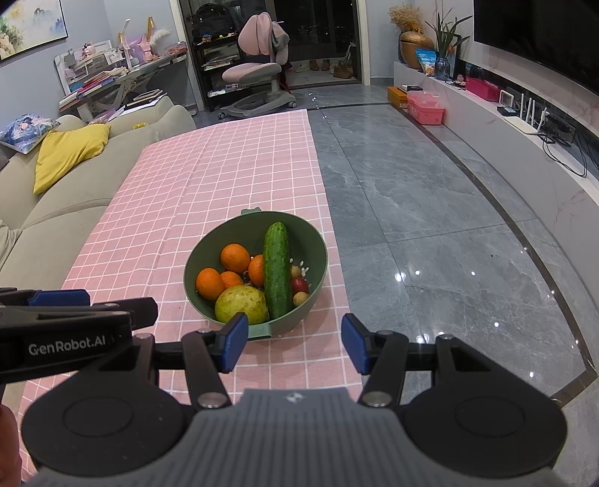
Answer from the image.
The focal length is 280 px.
farther one between the spot at pixel (426, 184) and the spot at pixel (286, 135): the spot at pixel (426, 184)
farther one between the spot at pixel (176, 218) and the spot at pixel (76, 118): the spot at pixel (76, 118)
farther one between the spot at pixel (81, 120) and the spot at pixel (330, 236): the spot at pixel (81, 120)
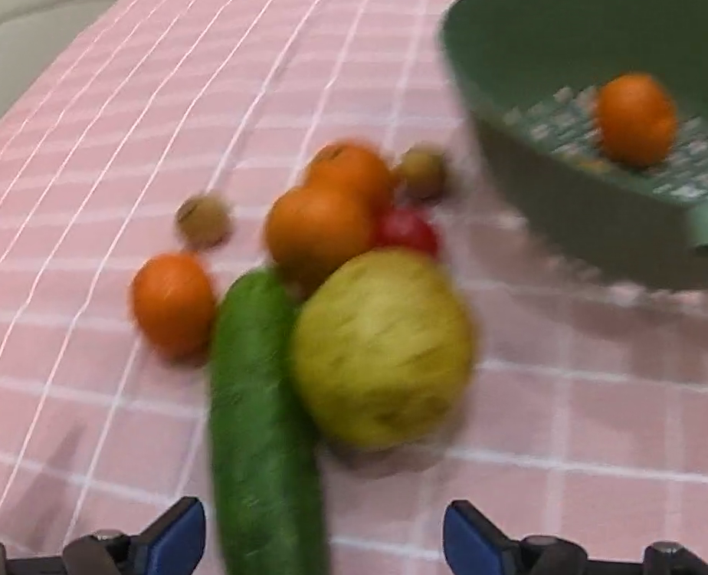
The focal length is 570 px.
farther one between the spot at pixel (86, 189) and the spot at pixel (563, 241): the spot at pixel (86, 189)
farther one between the spot at pixel (28, 243) and the spot at pixel (202, 491): the spot at pixel (28, 243)
farther one between the spot at pixel (127, 517) and the spot at pixel (256, 68): the spot at pixel (256, 68)
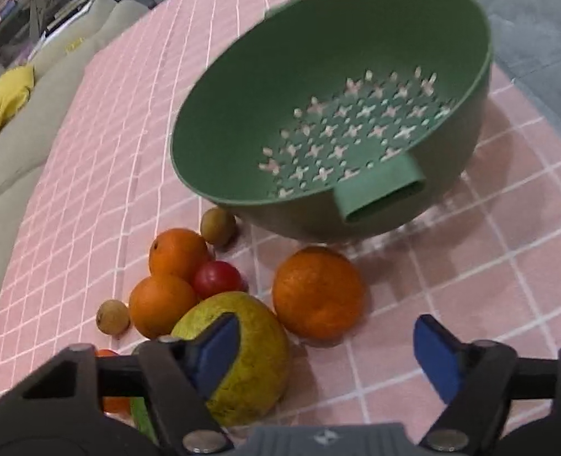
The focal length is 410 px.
farther one between the spot at pixel (125, 79) and the spot at pixel (389, 368): the spot at pixel (125, 79)
farther one between the spot at pixel (21, 369) and the spot at pixel (459, 309): the spot at pixel (21, 369)
farther one between the spot at pixel (350, 80) and the spot at pixel (504, 194): the spot at pixel (350, 80)
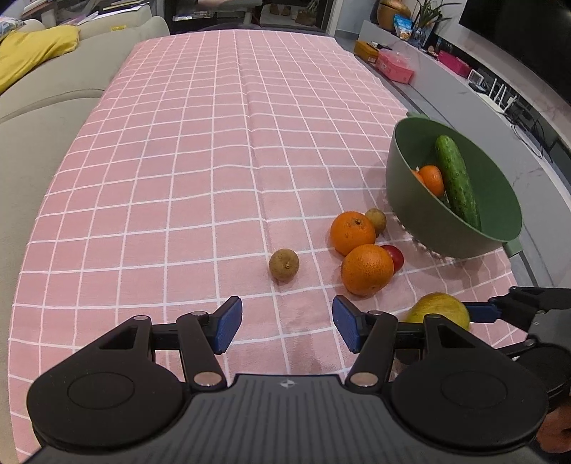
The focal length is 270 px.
farther one between the spot at pixel (168, 219) and the spot at pixel (453, 62): the spot at pixel (453, 62)
farther one between the spot at pixel (65, 285) and the spot at pixel (398, 104): the spot at pixel (398, 104)
farther one between the spot at pixel (165, 231) and the spot at pixel (442, 207): the spot at pixel (165, 231)
